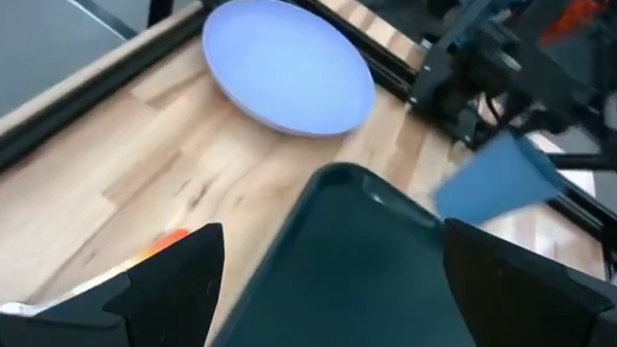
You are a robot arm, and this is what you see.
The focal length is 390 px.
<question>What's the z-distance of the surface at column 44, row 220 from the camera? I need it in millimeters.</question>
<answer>323</answer>
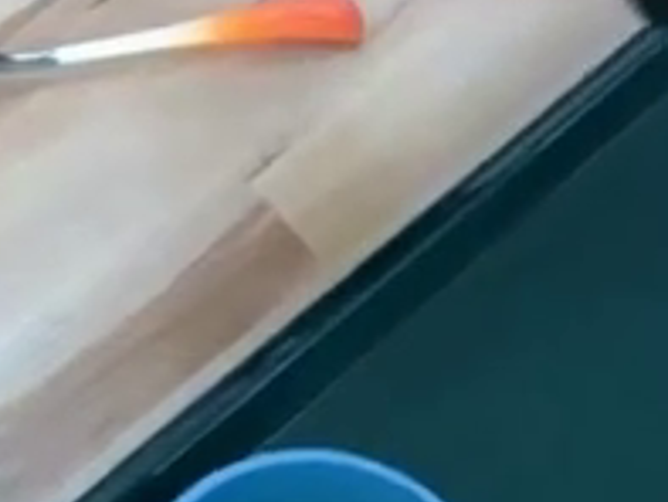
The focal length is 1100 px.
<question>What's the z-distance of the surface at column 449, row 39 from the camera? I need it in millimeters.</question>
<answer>412</answer>
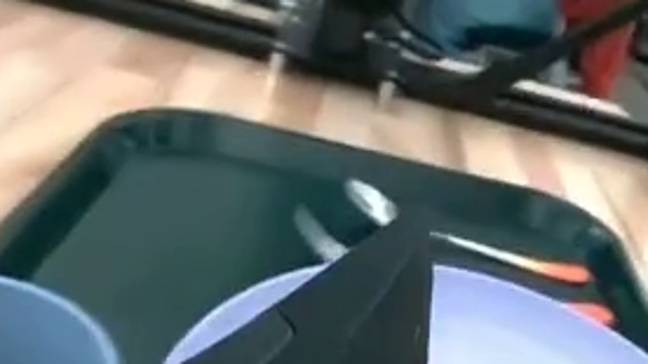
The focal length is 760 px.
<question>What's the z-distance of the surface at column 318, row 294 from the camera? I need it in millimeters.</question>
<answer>81</answer>
